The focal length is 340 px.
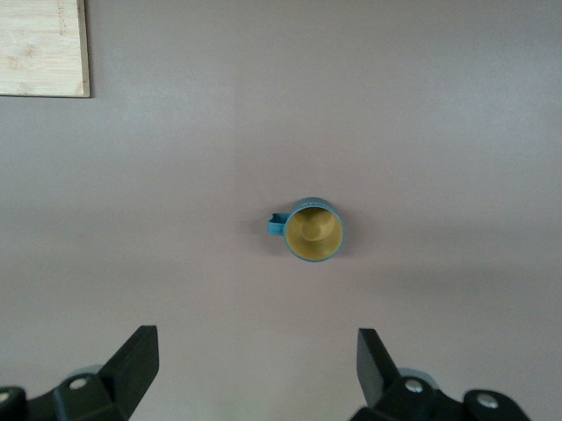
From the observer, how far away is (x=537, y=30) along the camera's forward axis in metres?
0.484

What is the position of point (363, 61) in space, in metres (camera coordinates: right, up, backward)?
(0.120, 0.225, -0.507)

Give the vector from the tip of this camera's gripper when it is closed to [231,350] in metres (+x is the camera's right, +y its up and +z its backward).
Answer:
(-0.083, -0.191, -0.450)

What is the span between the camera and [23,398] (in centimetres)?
10.5

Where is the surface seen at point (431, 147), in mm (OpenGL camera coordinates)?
(230, 99, -524)

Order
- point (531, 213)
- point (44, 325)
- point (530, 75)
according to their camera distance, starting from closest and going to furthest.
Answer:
point (530, 75) → point (531, 213) → point (44, 325)

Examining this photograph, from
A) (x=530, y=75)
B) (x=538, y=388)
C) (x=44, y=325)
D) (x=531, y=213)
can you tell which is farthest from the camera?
(x=44, y=325)

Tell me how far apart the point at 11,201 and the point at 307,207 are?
51.5 centimetres

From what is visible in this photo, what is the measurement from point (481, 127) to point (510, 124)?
0.042 meters

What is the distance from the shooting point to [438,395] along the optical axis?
0.104 m

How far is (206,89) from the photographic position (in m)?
0.528

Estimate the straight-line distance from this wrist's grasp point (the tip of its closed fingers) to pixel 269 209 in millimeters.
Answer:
401

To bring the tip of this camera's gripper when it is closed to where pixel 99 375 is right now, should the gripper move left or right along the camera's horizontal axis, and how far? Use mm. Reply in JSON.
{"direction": "left", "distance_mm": 52}

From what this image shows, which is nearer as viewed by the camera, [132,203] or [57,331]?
[132,203]

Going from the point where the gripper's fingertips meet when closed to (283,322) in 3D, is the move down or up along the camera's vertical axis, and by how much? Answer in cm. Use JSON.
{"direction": "down", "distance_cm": 13.5}

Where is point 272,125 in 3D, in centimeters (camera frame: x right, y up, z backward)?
(-1.7, 13.5, -53.3)

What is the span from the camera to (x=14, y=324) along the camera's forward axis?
0.632 m

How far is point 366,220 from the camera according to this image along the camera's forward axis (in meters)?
0.553

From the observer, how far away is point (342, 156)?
53.6 centimetres

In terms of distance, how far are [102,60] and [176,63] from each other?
119 millimetres

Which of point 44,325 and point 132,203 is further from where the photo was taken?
point 44,325

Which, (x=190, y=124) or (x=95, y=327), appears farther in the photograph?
(x=95, y=327)

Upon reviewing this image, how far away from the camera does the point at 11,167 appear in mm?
573

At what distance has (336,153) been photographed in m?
0.536

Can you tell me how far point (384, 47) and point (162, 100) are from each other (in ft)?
1.149

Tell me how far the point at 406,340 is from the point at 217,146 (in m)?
0.461

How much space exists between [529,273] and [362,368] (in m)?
0.558
